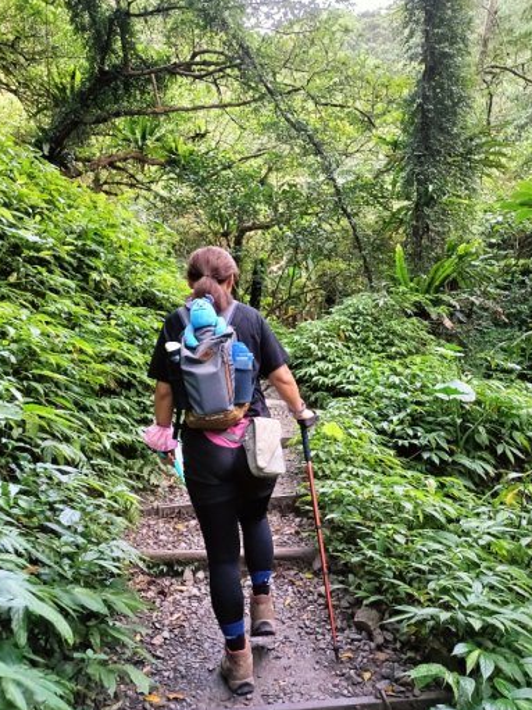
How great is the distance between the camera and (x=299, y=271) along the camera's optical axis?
37.6ft

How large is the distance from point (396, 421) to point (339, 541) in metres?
1.73

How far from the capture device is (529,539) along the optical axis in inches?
96.8

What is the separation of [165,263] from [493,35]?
32.0ft

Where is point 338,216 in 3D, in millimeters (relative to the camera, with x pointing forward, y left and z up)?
(9261, -1316, 2526)

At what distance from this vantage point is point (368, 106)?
30.7ft

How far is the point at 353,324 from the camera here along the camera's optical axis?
723 cm

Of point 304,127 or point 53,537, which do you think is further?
point 304,127

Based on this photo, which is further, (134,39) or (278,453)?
(134,39)

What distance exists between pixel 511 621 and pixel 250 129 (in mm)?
10126

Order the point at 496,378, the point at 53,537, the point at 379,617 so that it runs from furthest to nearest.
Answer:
the point at 496,378, the point at 379,617, the point at 53,537

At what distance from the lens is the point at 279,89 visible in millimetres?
8424

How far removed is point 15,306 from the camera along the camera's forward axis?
3.71 metres

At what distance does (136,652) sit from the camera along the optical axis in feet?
7.81

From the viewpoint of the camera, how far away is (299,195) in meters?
9.70

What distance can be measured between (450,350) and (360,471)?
9.85 ft

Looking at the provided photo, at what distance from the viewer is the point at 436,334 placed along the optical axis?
7.73 m

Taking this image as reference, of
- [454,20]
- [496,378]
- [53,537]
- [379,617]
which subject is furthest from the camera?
[454,20]

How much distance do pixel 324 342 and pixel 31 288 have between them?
3712 mm

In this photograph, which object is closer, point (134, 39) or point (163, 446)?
point (163, 446)

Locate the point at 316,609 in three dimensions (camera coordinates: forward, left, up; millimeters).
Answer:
(2889, -288, -1465)

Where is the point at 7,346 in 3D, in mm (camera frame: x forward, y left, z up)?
(3133, 1595, 50)

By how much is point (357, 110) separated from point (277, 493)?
7712 millimetres
